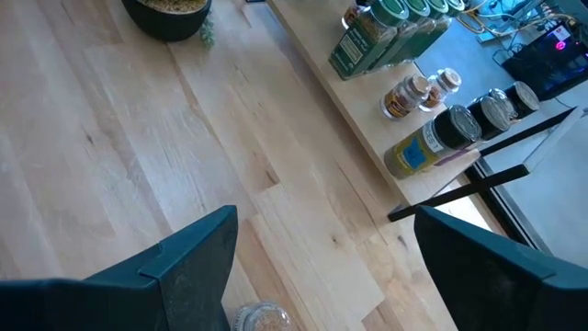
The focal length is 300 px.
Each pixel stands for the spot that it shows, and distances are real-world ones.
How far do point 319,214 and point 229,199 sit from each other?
109 millimetres

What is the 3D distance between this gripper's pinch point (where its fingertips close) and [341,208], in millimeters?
272

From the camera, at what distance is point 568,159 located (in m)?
2.234

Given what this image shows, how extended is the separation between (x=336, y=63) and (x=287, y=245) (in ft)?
0.803

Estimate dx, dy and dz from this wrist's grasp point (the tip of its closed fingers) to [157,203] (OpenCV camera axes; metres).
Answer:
(-0.150, 0.019, 0.182)

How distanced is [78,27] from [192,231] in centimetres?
37.7

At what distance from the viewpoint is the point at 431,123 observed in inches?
12.38

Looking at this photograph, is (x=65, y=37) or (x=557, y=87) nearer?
(x=65, y=37)

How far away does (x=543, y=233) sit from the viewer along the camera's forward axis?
170.9cm

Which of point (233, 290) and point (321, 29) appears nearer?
point (233, 290)

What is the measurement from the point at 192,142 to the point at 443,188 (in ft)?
1.070

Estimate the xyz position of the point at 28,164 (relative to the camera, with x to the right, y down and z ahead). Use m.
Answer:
(-0.241, -0.002, 0.262)

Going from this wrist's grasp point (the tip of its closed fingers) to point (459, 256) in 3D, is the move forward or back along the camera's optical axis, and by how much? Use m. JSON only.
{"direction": "back", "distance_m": 0.029}

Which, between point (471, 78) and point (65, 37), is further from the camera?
point (471, 78)

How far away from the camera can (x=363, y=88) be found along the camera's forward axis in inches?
16.38

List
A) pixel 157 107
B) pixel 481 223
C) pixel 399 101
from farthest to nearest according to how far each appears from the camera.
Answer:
pixel 481 223 → pixel 399 101 → pixel 157 107

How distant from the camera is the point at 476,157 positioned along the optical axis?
18.10 inches

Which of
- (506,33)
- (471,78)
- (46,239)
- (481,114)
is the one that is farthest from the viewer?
(506,33)

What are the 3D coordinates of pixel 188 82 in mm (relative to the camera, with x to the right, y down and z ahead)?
(-134, -102, 361)

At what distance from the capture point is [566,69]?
2327 mm

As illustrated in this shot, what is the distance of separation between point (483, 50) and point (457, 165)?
9.052 ft

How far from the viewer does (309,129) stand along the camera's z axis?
0.406 metres

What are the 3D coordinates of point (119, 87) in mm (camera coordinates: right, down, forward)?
(-197, -86, 324)

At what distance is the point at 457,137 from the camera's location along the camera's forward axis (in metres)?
0.292

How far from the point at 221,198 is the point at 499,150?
42.3 cm

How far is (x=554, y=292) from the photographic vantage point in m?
0.054

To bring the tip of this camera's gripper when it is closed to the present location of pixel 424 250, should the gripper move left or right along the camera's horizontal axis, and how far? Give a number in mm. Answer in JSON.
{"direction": "right", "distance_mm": 31}
